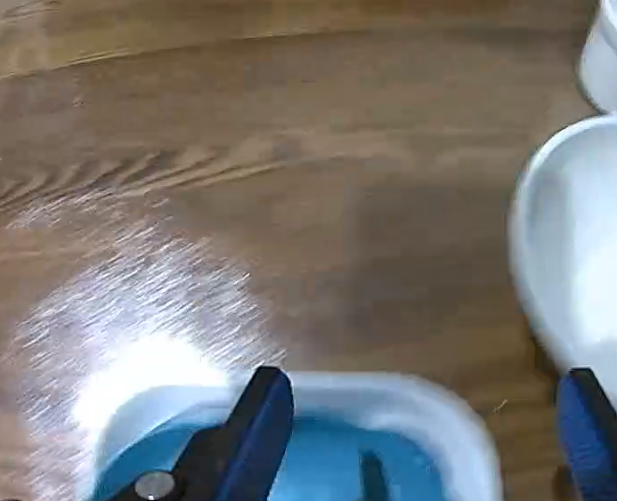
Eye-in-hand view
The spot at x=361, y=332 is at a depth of 22.6 centimeters.
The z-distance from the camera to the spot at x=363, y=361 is 22.0 centimeters.
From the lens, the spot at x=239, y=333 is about 22.7 centimeters away.
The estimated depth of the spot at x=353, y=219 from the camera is 25.0 centimeters.
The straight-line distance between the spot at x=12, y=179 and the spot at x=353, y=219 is 18.6 centimeters.
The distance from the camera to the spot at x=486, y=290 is 23.3 centimeters.
